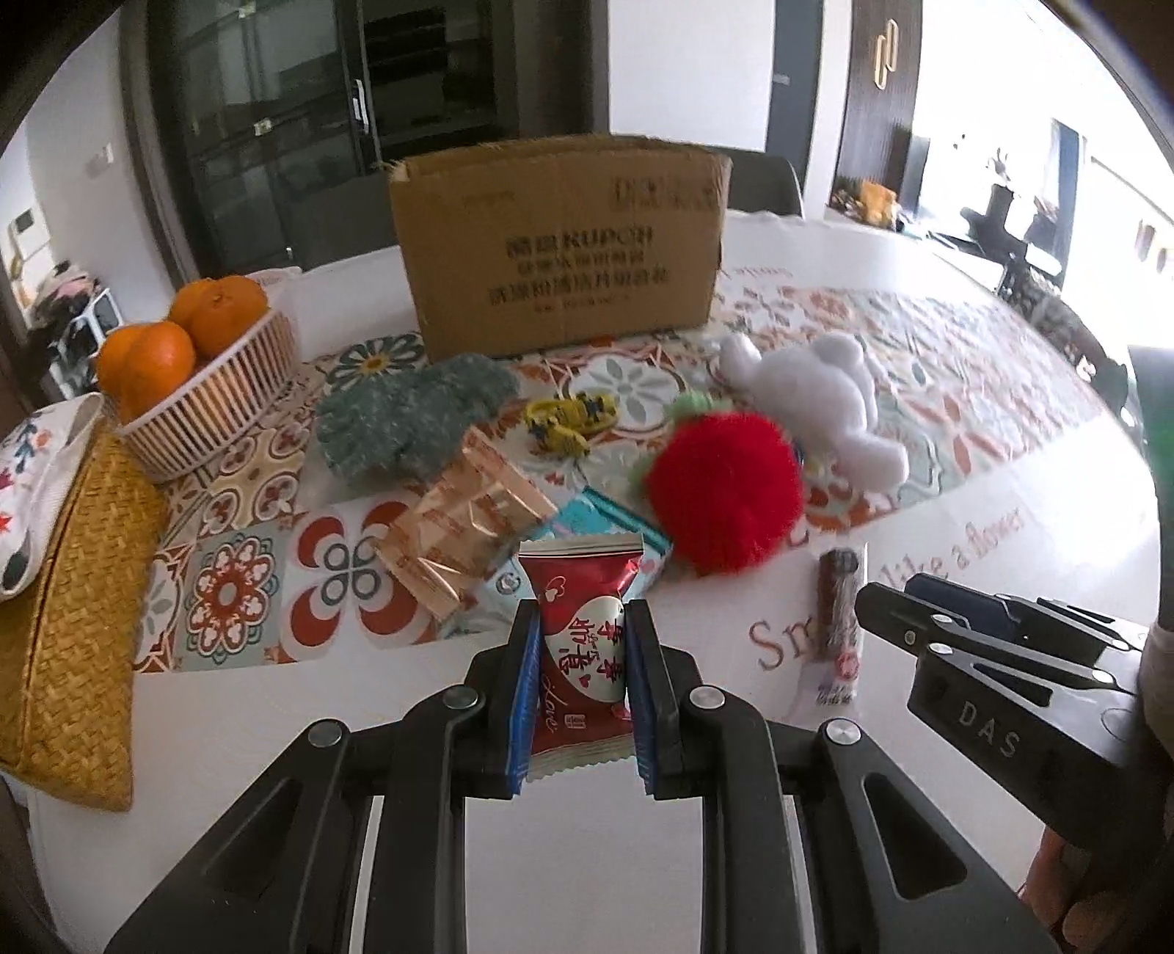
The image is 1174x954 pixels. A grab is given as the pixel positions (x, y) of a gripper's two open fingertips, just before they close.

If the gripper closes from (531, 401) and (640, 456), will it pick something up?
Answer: No

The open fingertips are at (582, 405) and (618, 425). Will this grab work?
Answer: Yes

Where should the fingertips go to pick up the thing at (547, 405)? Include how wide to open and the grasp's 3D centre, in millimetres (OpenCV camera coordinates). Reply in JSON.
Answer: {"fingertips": [[546, 478], [569, 392]], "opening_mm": 76, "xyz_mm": [-14, -41, 271]}

